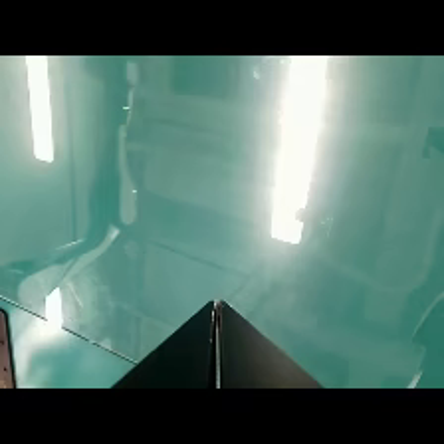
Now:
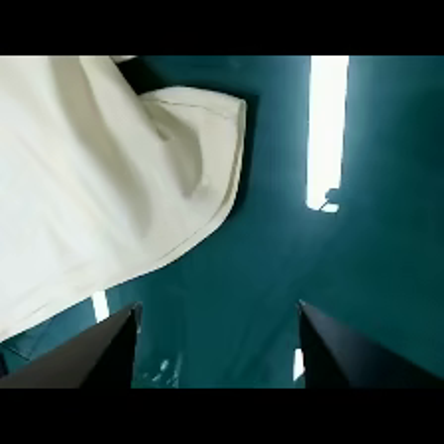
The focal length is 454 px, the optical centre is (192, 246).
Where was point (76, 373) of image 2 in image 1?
on the gripper
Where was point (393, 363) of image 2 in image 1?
on the gripper
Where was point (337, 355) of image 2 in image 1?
on the gripper
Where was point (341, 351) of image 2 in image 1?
on the gripper
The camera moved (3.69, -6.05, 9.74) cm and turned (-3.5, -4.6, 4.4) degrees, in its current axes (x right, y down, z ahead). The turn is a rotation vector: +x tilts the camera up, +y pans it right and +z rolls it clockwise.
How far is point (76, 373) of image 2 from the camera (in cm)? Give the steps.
Same point in image 1: it moves with the camera, so can't triangulate
Depth by eye ≈ 10.9 cm
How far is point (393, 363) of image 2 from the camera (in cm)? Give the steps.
Same point in image 1: it moves with the camera, so can't triangulate
Depth by eye ≈ 12.1 cm
